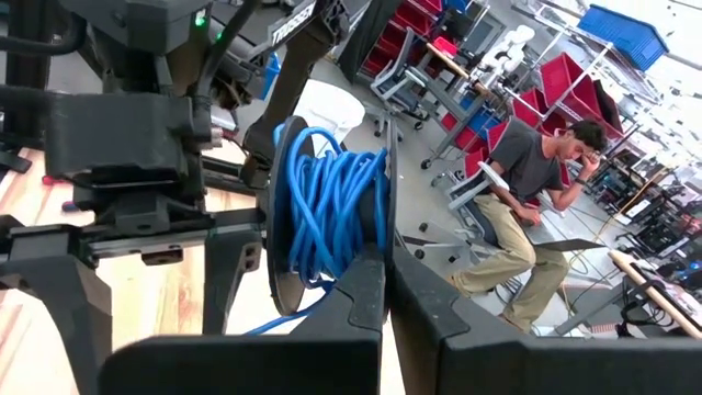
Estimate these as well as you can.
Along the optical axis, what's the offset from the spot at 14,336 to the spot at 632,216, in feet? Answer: about 13.0 ft
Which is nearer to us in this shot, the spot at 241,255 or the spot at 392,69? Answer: the spot at 241,255
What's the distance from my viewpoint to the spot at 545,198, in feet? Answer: about 8.1 ft
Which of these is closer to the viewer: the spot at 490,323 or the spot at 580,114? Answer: the spot at 490,323
